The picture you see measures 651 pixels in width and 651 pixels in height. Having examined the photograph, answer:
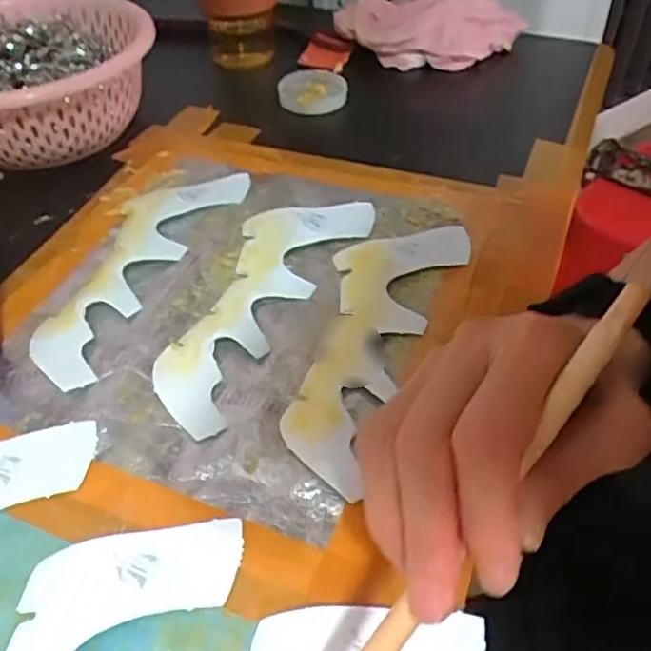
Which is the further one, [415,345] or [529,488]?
[415,345]

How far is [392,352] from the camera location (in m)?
0.386

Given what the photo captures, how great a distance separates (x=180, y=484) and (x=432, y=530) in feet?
0.571

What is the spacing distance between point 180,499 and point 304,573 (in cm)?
7.3

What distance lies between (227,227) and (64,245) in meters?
0.122

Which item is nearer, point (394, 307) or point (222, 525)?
point (222, 525)

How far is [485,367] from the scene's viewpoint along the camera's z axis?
0.208 meters

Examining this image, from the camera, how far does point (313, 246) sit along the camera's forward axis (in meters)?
0.442

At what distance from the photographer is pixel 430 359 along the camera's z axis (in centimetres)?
22.9

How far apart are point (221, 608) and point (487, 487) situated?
155mm

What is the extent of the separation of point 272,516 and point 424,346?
140 mm

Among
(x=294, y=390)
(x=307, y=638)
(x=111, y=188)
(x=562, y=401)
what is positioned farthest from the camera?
(x=111, y=188)

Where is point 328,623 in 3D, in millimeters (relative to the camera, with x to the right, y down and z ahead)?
(1, 127, 270)

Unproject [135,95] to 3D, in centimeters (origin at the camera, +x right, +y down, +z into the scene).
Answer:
(-16.3, -19.7, 54.4)

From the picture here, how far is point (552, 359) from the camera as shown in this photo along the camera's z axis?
0.201m

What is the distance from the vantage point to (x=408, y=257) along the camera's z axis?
0.430m

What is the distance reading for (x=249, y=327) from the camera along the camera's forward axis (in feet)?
1.293

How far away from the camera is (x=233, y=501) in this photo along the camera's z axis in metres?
0.320

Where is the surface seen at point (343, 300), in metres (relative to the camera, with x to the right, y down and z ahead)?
(0.011, -0.016, 0.412)

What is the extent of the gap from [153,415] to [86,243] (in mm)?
173

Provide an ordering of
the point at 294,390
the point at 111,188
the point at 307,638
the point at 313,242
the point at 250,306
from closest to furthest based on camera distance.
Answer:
1. the point at 307,638
2. the point at 294,390
3. the point at 250,306
4. the point at 313,242
5. the point at 111,188

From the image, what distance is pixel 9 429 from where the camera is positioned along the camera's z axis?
35.4 centimetres

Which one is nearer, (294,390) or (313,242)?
(294,390)
